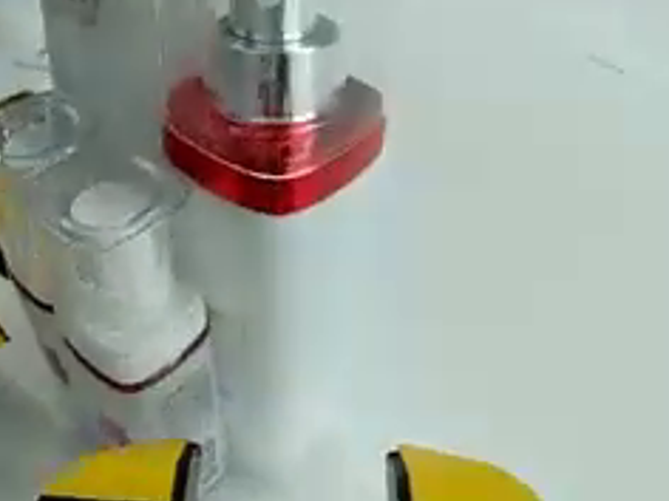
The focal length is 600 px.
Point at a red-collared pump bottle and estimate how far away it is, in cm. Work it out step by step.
Position in the image: (276, 123)
Edge pixels: (189, 179), (367, 191)
Size in pixels = sqrt((367 - 189)^2 + (191 - 179)^2) = 178 px
True size ≈ 3.5 cm
Distance = focal length * true size / size in pixels = 600 * 3.5 / 178 = 11.8 cm
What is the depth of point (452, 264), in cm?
26.5
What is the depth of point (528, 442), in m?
0.19
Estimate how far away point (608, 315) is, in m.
0.24
